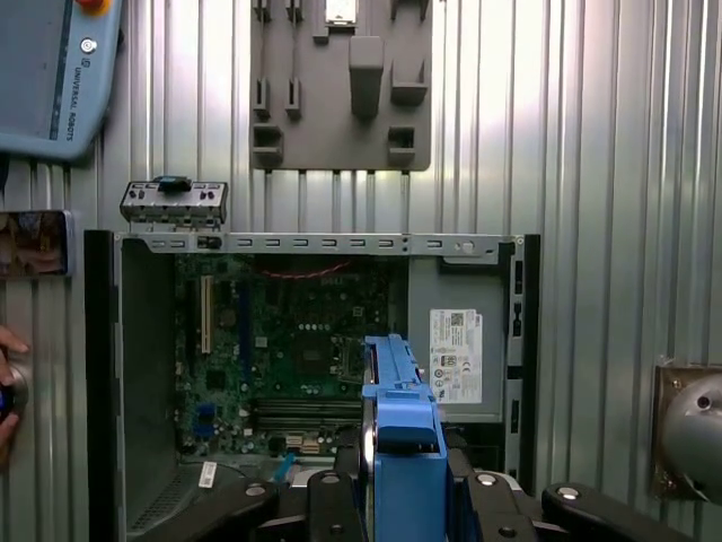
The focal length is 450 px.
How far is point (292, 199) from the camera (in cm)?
52.1
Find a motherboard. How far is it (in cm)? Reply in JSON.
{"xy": [293, 339], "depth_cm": 51.0}
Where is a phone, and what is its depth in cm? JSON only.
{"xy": [35, 243], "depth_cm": 51.4}
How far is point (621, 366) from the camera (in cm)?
52.4
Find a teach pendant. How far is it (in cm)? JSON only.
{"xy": [51, 67], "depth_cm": 48.7}
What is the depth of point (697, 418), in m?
0.489
